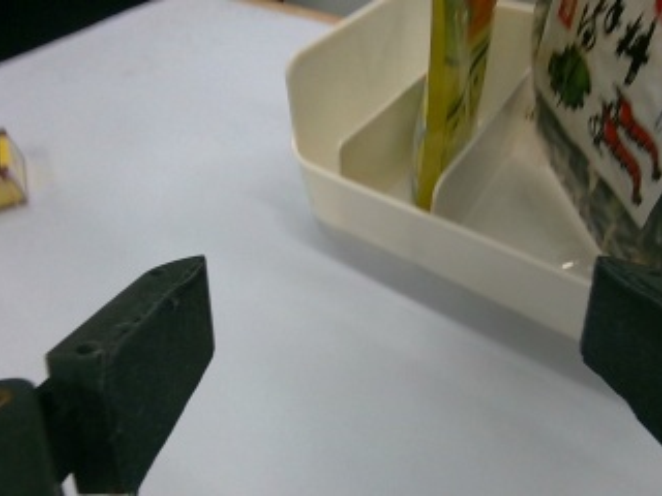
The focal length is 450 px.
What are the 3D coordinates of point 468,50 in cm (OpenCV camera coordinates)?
(5.6, -8.0, 17.8)

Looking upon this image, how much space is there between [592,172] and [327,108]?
139 mm

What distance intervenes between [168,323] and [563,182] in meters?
0.211

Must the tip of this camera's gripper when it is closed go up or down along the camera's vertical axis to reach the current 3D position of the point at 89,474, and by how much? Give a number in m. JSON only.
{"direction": "down", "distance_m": 0.024}

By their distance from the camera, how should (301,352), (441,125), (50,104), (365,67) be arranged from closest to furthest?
(441,125)
(301,352)
(365,67)
(50,104)

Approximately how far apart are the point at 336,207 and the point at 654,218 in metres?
0.140

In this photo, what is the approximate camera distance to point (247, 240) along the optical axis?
263 millimetres

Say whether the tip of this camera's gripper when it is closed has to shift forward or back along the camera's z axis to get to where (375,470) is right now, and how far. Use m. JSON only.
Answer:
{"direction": "forward", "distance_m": 0.063}

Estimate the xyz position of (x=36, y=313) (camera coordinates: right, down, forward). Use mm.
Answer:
(-151, 33, 238)

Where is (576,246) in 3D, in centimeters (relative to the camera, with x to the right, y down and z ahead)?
(13.6, -0.1, 24.0)

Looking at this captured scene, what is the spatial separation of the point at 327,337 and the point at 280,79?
0.261 metres

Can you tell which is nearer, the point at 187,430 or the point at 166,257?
the point at 187,430

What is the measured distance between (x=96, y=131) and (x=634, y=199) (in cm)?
35.6

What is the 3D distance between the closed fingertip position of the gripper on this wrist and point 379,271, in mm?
130

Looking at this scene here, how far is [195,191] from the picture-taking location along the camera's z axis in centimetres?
29.6

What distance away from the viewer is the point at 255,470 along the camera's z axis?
17.8 cm

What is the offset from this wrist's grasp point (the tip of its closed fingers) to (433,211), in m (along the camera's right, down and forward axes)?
(0.031, -0.025, 0.091)

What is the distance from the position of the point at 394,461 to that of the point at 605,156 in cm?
14.9

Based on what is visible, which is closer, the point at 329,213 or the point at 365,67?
the point at 329,213

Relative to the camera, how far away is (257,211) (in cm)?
27.9

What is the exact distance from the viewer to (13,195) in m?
0.291

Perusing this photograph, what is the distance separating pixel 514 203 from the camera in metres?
0.268

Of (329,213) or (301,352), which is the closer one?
(301,352)

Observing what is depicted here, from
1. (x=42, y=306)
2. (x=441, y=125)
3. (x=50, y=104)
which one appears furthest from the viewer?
(x=50, y=104)

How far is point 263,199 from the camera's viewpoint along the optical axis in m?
0.286

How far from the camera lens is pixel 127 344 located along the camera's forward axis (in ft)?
0.220

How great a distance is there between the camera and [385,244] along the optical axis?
23.5 cm
